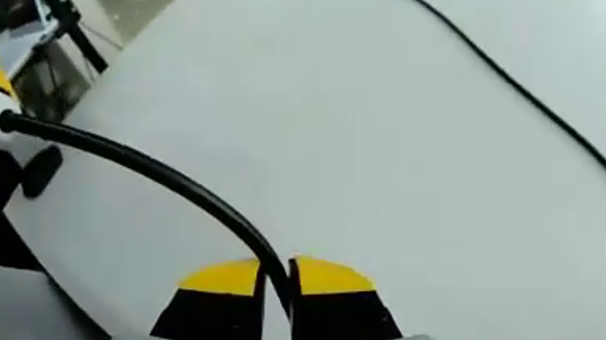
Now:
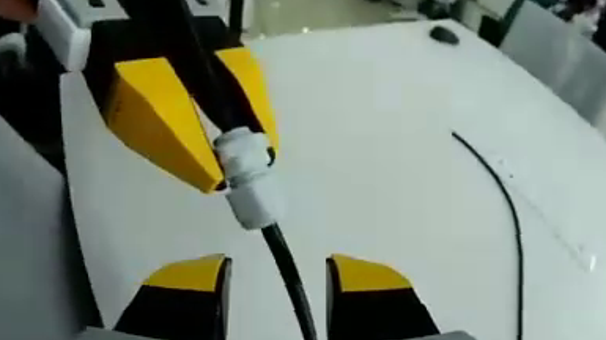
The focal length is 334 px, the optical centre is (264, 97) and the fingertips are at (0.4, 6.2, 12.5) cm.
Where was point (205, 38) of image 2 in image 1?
out of view
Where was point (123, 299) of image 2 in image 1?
[148, 324]
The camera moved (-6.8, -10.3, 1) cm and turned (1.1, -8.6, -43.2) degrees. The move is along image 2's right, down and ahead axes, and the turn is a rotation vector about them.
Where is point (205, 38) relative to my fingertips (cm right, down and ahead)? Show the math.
Same point in image 1: out of view, so can't triangulate
Depth by eye: about 13.5 cm
Right of the camera = (x - centre x) * depth / focal length = (205 - 264) * 13.5 / 334 = -2.4 cm
Down from the camera = (y - centre y) * depth / focal length = (38 - 97) * 13.5 / 334 = -2.4 cm
Offset = (right, down, depth) - fingertips = (-2.4, -2.4, 13.5) - (0.4, 6.2, 12.5) = (-2.8, -8.6, 1.0) cm
Is that point where the fingertips would close? no
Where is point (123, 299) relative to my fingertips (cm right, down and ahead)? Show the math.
Same point in image 1: (148, 324)
Lens distortion: too large to triangulate
Depth by eye: about 24.4 cm
Right of the camera: about -12.9 cm
Down from the camera: about 18.5 cm
Offset = (right, down, depth) - fingertips = (-12.9, 18.5, 24.4) - (0.4, 6.2, 12.5) = (-13.3, 12.3, 11.9) cm
Is that point where the fingertips would close? no
